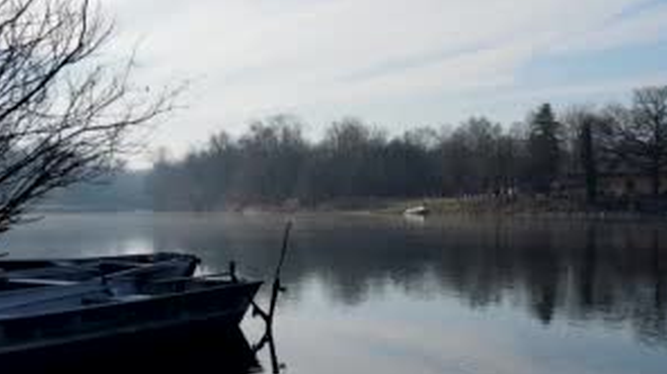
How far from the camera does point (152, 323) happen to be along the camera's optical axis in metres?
17.4

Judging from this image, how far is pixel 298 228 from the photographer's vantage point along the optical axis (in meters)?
74.1

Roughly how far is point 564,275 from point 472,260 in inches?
296

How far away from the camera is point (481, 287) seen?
29.0 metres

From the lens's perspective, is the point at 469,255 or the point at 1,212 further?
the point at 469,255

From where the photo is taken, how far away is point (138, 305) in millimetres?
16819

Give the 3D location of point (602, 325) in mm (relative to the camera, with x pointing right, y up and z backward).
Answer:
(6078, -3128, -21114)

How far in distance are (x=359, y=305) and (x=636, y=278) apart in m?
10.6

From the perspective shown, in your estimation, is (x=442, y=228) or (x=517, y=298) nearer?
(x=517, y=298)

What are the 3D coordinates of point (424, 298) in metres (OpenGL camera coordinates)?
(2.59, -3.15, -26.64)

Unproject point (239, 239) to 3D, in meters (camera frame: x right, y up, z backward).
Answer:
(-5.86, -3.35, -59.92)

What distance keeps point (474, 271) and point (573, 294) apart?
745 centimetres

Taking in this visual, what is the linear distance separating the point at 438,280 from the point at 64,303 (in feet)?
55.1

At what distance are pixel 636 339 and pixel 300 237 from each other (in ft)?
134

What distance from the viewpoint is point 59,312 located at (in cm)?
1526

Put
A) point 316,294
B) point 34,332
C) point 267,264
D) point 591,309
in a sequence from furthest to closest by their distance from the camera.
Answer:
point 267,264 → point 316,294 → point 591,309 → point 34,332

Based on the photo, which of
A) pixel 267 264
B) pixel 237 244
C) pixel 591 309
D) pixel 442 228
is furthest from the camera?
pixel 442 228

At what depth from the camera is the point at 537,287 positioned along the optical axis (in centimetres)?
2871

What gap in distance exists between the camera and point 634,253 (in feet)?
136

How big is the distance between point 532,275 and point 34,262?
682 inches

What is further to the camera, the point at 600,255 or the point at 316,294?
the point at 600,255

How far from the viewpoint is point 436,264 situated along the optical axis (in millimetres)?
37299

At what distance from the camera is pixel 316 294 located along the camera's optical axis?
2829 cm
